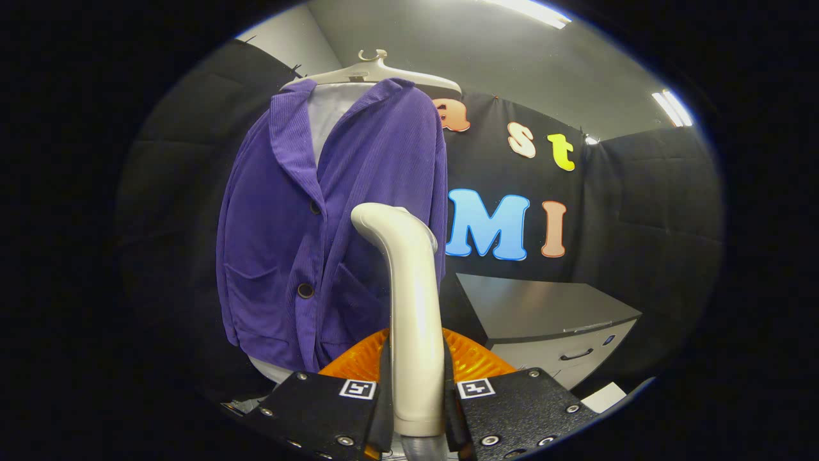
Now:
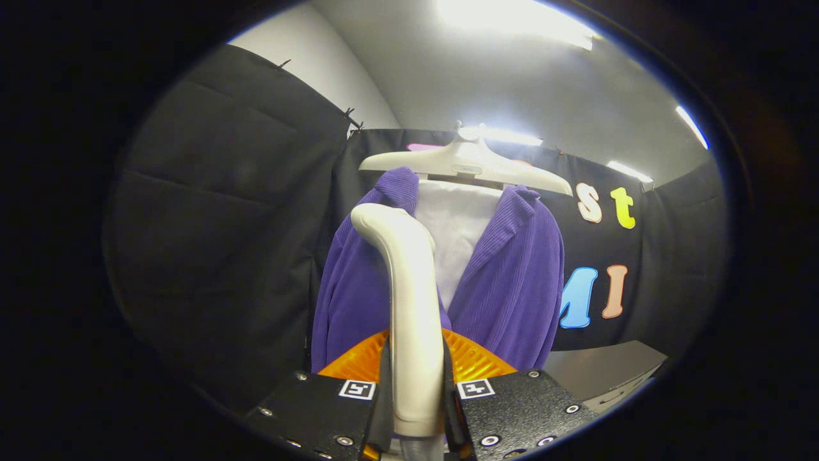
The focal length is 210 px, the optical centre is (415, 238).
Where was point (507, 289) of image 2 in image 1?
[372, 146]
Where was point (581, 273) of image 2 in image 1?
[512, 201]
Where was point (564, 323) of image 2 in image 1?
[497, 252]
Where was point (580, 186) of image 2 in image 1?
[512, 124]
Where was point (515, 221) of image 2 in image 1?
[382, 93]
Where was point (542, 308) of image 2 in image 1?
[416, 168]
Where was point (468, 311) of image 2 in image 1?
[333, 166]
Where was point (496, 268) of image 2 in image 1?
[361, 128]
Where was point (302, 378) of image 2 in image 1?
on the gripper
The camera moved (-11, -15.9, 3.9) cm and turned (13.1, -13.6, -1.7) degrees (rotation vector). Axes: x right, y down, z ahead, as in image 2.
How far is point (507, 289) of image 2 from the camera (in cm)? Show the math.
Same point in image 1: (372, 146)
Lens distortion: too large to triangulate
Depth ≈ 24.9 cm
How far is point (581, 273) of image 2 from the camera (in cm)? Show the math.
Same point in image 1: (512, 201)
Lens distortion: too large to triangulate
Depth ≈ 69.1 cm
